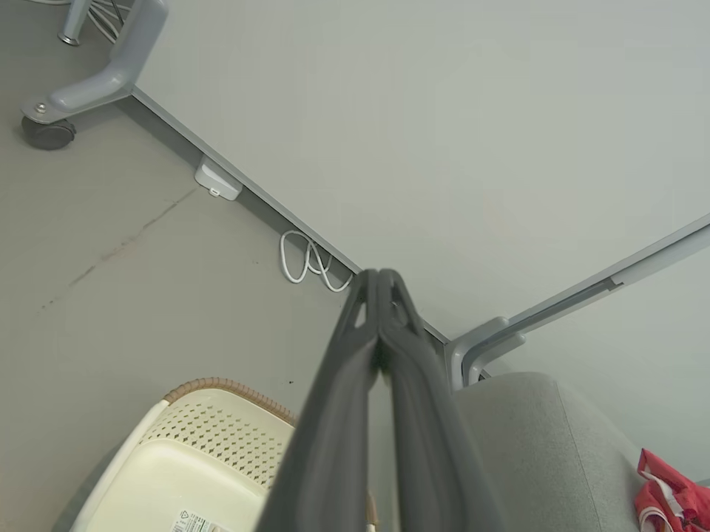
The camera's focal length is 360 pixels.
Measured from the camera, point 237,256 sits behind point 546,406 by 148 mm.
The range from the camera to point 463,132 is 624 mm.
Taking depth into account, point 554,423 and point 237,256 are 632 mm apart.
